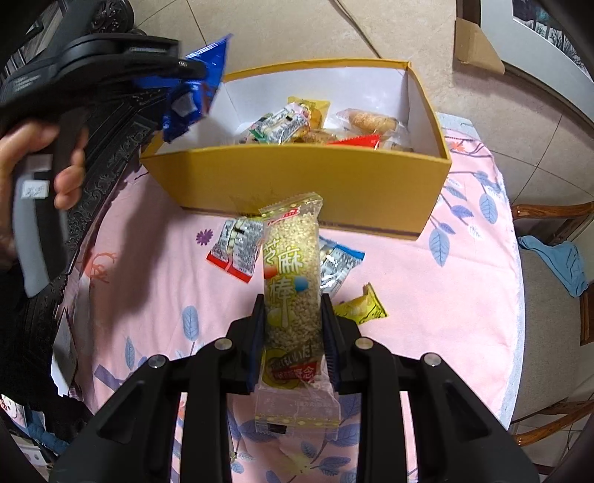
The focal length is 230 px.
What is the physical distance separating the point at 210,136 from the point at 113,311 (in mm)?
332

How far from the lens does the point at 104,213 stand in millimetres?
351

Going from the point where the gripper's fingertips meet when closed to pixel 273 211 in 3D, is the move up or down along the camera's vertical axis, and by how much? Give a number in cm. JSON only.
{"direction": "up", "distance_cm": 5.5}

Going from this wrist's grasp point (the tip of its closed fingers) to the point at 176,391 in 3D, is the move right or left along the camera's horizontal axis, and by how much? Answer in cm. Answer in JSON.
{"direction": "left", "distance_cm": 4.3}

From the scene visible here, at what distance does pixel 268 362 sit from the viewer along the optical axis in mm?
92

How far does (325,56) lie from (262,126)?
0.714ft

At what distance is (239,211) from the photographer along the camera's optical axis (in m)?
0.272

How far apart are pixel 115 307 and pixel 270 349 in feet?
1.070

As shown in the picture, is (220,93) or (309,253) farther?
(220,93)

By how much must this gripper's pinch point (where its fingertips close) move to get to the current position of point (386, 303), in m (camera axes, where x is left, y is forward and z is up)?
(-0.088, 0.076, -0.022)

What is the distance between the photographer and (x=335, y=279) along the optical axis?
0.215 meters

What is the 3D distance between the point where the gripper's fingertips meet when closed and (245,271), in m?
0.136

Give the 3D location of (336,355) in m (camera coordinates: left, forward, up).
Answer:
(-0.015, 0.073, -0.040)

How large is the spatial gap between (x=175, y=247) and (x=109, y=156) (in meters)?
0.302

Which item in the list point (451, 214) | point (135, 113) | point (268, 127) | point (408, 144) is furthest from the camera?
point (135, 113)

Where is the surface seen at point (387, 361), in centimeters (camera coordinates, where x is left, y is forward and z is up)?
(-3.1, 6.4, -3.9)

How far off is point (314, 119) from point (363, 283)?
0.250m

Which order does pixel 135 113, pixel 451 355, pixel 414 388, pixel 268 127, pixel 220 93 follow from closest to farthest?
pixel 414 388 < pixel 451 355 < pixel 268 127 < pixel 220 93 < pixel 135 113

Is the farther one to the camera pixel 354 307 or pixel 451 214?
pixel 451 214

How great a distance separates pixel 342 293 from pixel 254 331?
0.150m

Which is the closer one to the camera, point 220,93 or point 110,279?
point 110,279

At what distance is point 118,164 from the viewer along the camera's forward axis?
0.355 metres

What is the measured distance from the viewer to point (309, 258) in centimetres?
11.0

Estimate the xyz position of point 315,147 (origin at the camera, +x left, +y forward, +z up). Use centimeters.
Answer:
(-1.5, 15.2, 6.8)

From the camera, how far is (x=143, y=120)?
0.400 meters

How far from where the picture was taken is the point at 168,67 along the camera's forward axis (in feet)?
0.383

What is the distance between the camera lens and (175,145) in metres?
0.272
